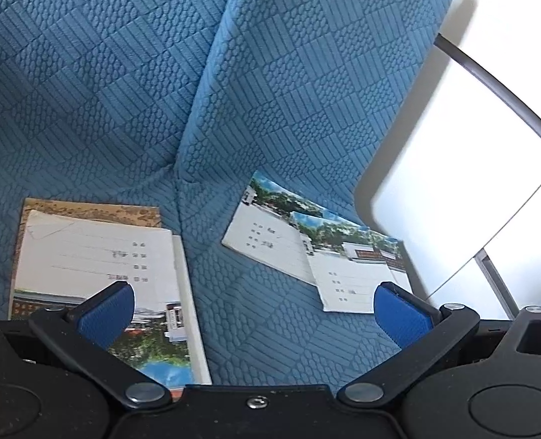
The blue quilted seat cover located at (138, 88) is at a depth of 49.2cm.
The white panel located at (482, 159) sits 58.1cm from the camera.
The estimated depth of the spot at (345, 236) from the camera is 64.7cm.
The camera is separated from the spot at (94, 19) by 40.7cm.
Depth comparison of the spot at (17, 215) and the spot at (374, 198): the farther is the spot at (374, 198).
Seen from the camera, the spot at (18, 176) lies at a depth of 43.6cm.
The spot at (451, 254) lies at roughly 64.1cm from the camera.
